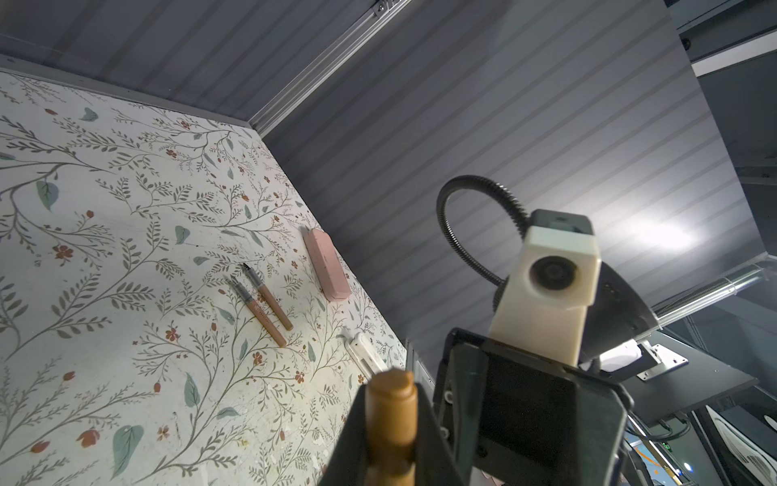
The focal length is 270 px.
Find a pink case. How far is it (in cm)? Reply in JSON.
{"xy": [319, 245], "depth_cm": 60.9}
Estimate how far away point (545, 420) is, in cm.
13.6
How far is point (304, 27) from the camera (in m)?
0.556
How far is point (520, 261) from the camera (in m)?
0.133
